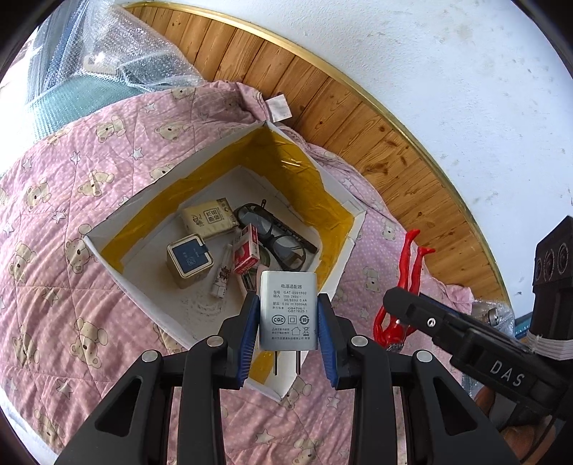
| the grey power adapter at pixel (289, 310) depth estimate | 10.7cm |
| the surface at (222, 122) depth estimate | 43.4cm |
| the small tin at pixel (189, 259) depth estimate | 24.2cm |
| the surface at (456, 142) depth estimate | 34.9cm |
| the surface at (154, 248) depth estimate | 26.9cm |
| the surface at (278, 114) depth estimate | 45.1cm |
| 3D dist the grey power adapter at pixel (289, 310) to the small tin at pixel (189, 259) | 17.9cm |
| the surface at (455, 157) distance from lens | 37.2cm |
